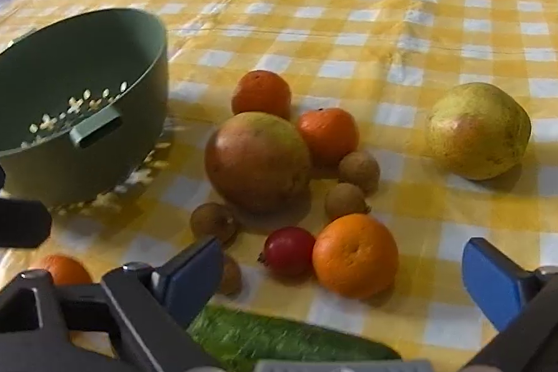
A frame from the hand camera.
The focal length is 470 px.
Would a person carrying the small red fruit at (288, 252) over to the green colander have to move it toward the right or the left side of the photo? left
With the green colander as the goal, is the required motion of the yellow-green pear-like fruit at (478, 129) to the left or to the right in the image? left
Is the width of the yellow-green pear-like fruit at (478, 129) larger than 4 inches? no
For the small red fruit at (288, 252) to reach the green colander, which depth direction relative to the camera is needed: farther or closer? farther
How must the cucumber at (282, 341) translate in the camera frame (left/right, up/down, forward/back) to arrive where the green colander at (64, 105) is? left 9.6 inches, up 4.7 inches and forward 7.9 inches
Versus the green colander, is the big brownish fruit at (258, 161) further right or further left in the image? right
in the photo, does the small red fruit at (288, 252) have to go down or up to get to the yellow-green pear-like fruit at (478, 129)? up
